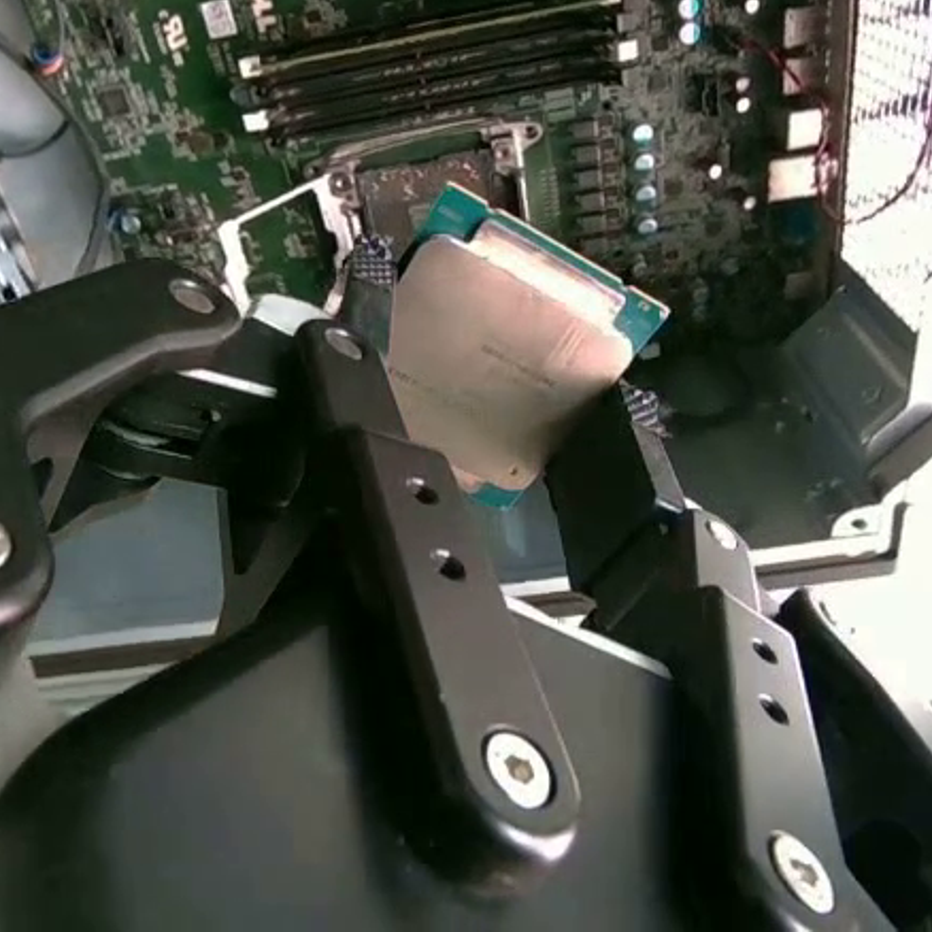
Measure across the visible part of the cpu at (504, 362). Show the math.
Actual span ≈ 3.7 cm
Edge pixels: (391, 296), (580, 407)
Apparent span = √((580 − 391)² + (407 − 296)²) = 219 px
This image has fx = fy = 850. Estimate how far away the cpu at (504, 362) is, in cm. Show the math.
Distance from the camera = focal length × actual span / apparent span = 850 × 3.7 / 219 = 14.4 cm
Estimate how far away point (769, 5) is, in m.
0.320
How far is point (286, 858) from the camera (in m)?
0.056
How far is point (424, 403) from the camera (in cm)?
14.6
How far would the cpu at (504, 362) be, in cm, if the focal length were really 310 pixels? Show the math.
Distance from the camera = focal length × actual span / apparent span = 310 × 3.7 / 219 = 5.2 cm
